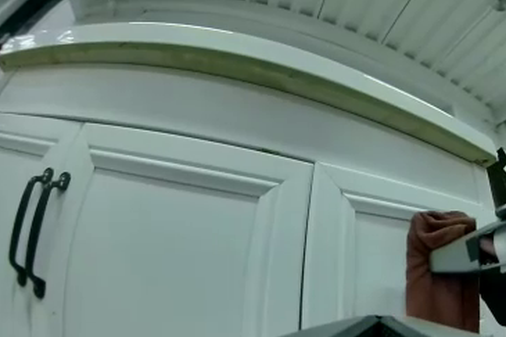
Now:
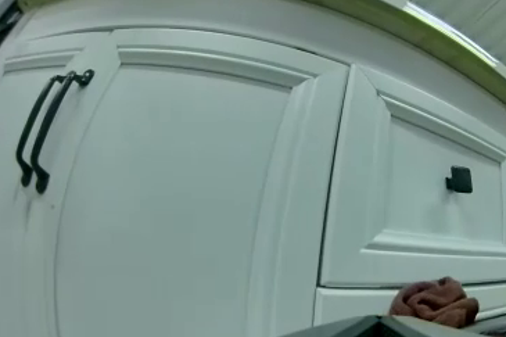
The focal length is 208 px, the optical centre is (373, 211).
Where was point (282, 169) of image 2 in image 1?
[257, 284]
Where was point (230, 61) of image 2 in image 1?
[198, 173]
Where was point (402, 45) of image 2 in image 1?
[366, 125]
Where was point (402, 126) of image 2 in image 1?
[367, 220]
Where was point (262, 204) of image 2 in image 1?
[243, 317]
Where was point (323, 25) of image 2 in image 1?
[287, 117]
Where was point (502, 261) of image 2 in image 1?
hidden
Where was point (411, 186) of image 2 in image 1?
[376, 278]
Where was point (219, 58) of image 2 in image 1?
[187, 170]
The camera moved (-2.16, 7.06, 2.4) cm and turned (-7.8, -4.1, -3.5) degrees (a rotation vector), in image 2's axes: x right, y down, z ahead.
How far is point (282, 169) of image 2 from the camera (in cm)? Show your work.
Match in image 1: (257, 284)
Lens distortion: too large to triangulate
Estimated depth ≈ 16.2 cm
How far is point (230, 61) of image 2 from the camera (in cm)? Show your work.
Match in image 1: (198, 173)
Lens distortion: too large to triangulate
Estimated depth ≈ 15.0 cm
